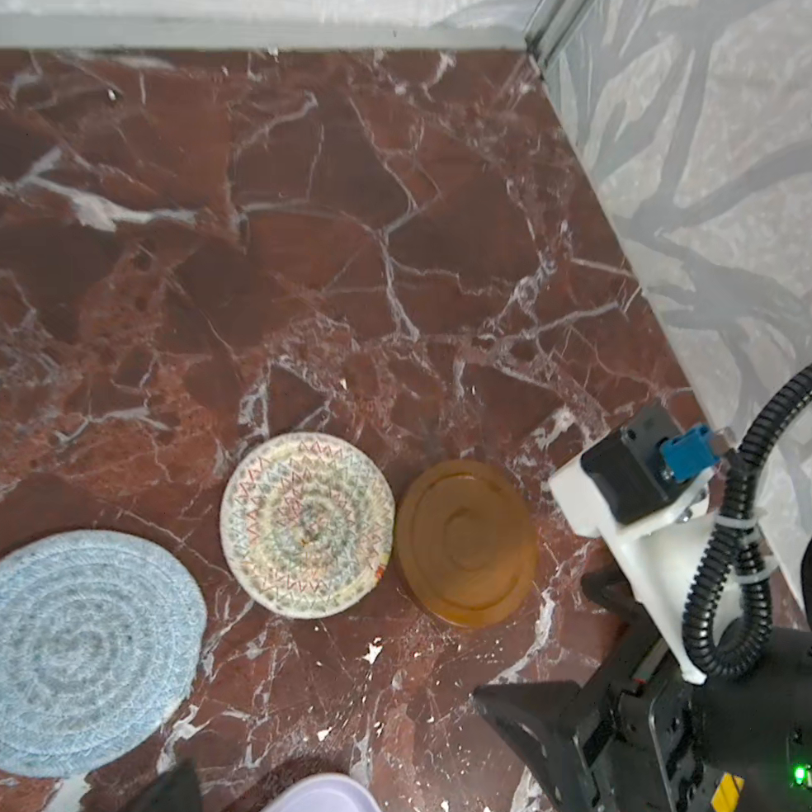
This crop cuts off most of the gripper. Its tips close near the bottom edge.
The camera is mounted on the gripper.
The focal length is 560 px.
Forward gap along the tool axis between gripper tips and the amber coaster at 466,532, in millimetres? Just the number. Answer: 268
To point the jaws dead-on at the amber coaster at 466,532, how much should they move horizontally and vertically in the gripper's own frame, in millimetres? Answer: right: 4; down: 113
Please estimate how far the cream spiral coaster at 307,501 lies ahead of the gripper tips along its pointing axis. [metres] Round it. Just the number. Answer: 0.24
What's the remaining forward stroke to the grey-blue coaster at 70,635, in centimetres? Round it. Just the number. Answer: 15
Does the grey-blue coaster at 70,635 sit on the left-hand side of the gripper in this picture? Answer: yep
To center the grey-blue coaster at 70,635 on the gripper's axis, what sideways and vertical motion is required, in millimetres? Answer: left: 188; down: 93
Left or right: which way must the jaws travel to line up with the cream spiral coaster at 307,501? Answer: left
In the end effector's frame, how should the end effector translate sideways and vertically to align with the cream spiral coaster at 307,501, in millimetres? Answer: left: 93; down: 73
